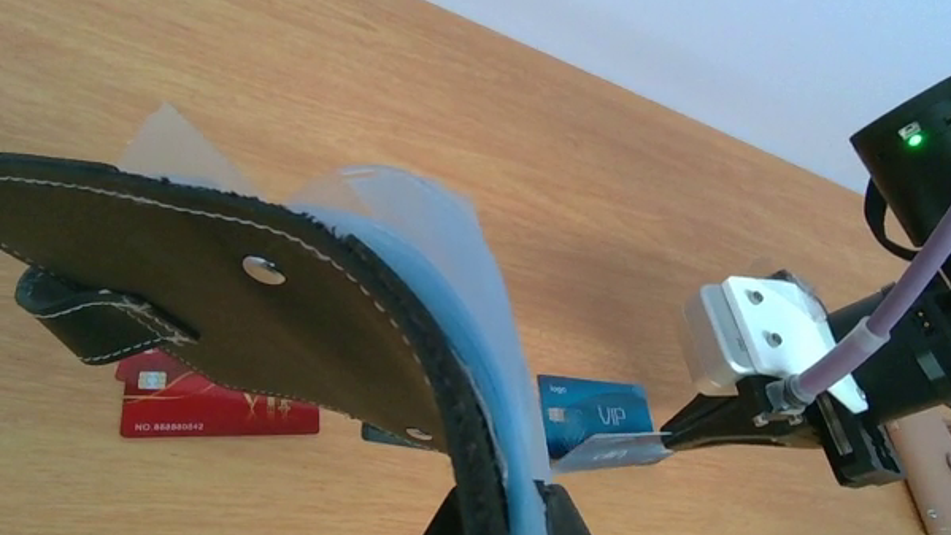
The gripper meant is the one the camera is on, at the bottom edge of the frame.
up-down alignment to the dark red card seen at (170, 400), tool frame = 9.1 centimetres down
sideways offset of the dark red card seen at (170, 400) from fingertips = 15.4 centimetres left
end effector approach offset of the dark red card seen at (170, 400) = 15.9 centimetres
